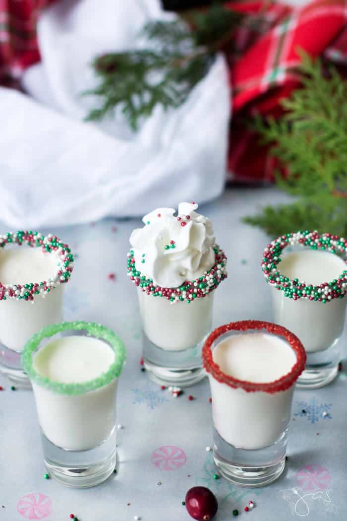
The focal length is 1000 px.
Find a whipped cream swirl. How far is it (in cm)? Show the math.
Location: (174, 245)
Opposite edges: (137, 268), (210, 221)
Apparent span = √((210 - 137)² + (268 - 221)²) = 87 px
Physical span ≈ 4.4 cm
Distance = focal length · physical span / apparent span = 1000 · 4.4 / 87 = 50.6 cm
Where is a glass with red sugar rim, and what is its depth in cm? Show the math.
Location: (252, 403)
Opposite edges: (246, 486), (259, 320)
Apparent span = √((259 - 246)² + (486 - 320)²) = 167 px
Physical span ≈ 7.9 cm
Distance = focal length · physical span / apparent span = 1000 · 7.9 / 167 = 47.3 cm
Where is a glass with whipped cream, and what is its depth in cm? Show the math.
Location: (176, 290)
Opposite edges: (174, 384), (182, 202)
Apparent span = √((182 - 174)² + (384 - 202)²) = 182 px
Physical span ≈ 9.3 cm
Distance = focal length · physical span / apparent span = 1000 · 9.3 / 182 = 51.1 cm
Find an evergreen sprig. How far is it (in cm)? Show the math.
Location: (161, 65)
Opposite edges: (86, 118), (236, 12)
Apparent span = √((236 - 86)² + (118 - 12)²) = 184 px
Physical span ≈ 13.7 cm
Distance = focal length · physical span / apparent span = 1000 · 13.7 / 184 = 74.5 cm
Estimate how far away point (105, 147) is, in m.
0.68
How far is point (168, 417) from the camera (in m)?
0.52
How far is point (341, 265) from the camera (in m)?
0.54
